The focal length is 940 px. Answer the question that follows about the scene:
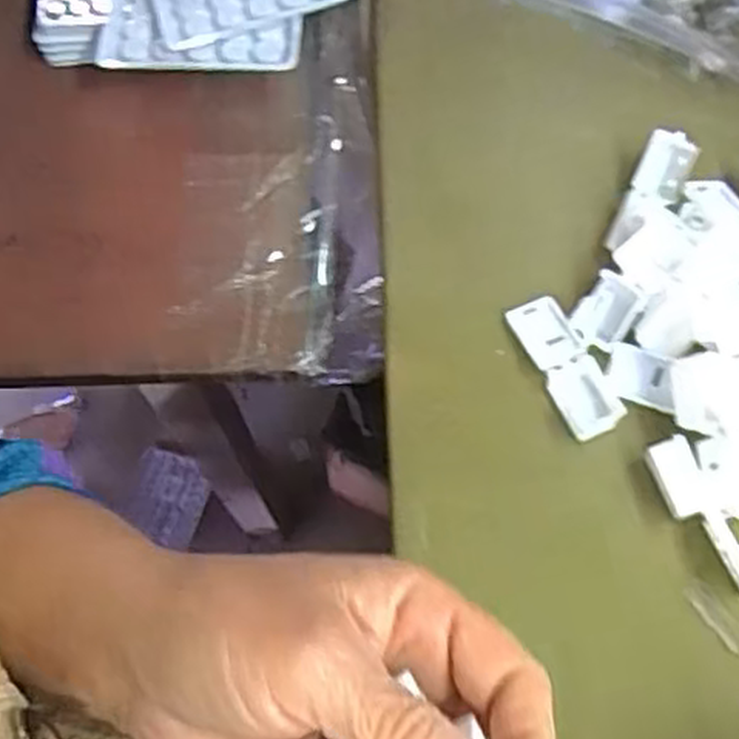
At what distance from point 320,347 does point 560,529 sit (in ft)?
0.432

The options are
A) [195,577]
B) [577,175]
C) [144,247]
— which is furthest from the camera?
[144,247]

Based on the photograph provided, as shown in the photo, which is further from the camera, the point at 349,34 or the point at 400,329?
the point at 349,34

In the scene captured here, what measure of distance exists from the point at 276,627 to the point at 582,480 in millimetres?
140

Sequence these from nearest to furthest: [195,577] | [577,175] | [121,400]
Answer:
[195,577]
[577,175]
[121,400]

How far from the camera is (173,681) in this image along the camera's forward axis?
25.2 centimetres

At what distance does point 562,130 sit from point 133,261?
0.198 meters

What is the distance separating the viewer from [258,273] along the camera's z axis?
416mm

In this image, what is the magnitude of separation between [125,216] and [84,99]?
75 millimetres

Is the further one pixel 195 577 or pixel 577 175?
pixel 577 175

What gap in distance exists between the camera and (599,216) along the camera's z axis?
1.219 ft

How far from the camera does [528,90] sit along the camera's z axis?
39.8 cm

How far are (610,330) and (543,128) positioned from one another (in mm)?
96

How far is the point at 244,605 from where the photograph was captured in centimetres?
25.2

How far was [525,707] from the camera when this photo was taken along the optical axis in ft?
0.815

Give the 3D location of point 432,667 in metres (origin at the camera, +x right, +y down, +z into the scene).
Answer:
(0.017, 0.080, 0.261)

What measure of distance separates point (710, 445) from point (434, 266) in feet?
0.399

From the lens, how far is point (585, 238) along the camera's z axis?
36.8cm

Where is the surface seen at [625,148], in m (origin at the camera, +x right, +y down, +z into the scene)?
(0.106, -0.091, 0.382)

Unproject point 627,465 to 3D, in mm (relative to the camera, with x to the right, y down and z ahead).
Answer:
(92, 34, 339)

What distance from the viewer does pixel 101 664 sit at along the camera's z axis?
0.270 metres

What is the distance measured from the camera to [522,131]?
0.389m

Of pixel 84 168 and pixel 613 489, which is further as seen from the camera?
pixel 84 168
